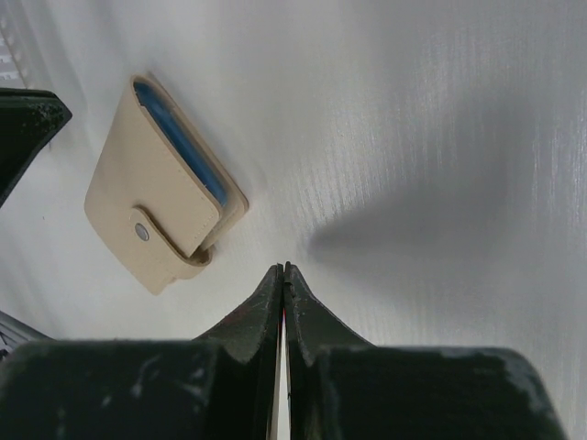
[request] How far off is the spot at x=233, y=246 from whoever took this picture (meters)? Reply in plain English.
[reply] It's roughly 0.179 m from the lens.
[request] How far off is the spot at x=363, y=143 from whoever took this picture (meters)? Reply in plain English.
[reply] It's roughly 0.119 m from the lens.
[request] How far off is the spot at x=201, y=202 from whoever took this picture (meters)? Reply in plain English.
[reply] It's roughly 0.153 m from the lens.
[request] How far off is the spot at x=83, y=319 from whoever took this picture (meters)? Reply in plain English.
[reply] It's roughly 0.367 m from the lens.
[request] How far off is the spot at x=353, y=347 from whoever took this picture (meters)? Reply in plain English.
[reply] It's roughly 0.034 m from the lens.
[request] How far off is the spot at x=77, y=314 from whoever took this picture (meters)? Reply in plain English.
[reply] It's roughly 0.371 m from the lens.
